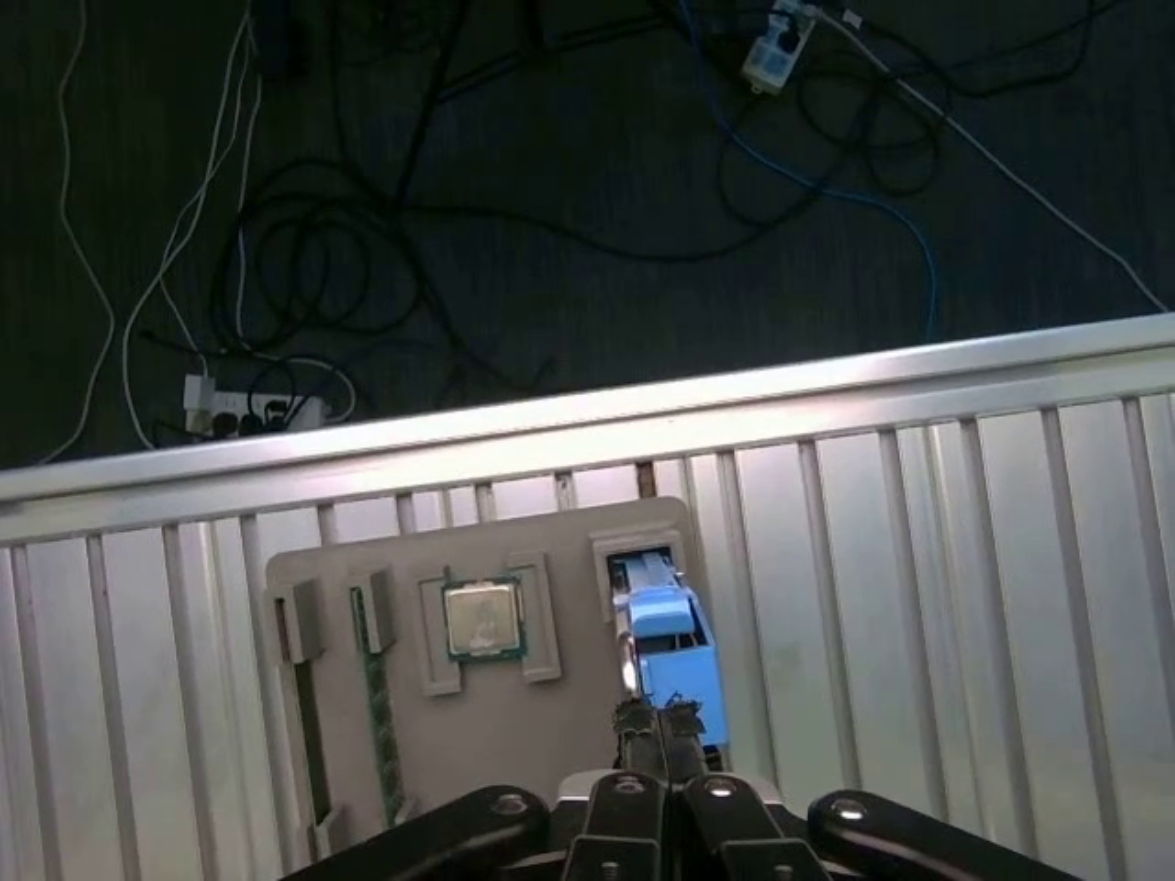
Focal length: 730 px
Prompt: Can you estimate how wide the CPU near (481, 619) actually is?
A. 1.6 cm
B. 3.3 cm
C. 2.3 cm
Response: B

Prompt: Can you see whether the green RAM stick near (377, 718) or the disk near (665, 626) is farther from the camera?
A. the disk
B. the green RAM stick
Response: B

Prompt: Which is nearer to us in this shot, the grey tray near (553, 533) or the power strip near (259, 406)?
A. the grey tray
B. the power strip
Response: A

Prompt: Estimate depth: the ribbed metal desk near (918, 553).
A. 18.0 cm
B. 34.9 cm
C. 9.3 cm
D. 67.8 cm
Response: B

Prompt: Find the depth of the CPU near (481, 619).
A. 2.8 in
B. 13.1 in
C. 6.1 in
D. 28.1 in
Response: B

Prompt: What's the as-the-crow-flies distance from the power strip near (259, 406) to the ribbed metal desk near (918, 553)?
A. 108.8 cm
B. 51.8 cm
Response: A

